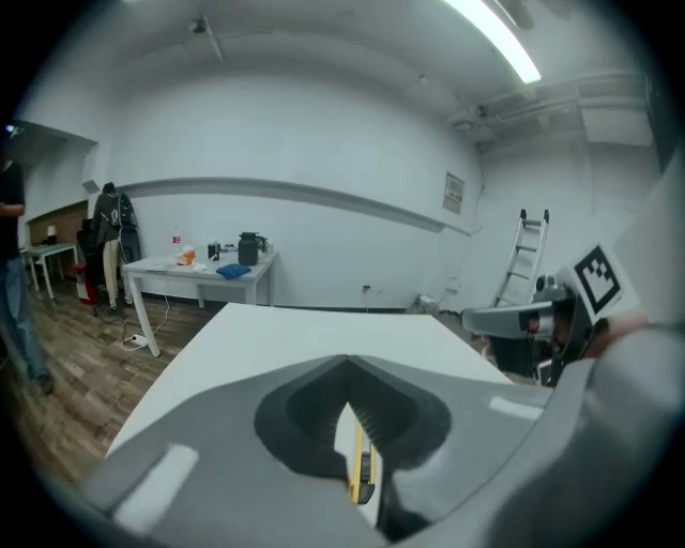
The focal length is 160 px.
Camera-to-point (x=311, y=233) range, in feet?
Approximately 5.5 feet.
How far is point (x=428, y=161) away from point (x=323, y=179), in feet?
Looks like 4.5 feet.
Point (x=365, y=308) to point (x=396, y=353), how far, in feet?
About 5.7 feet, straight-line.
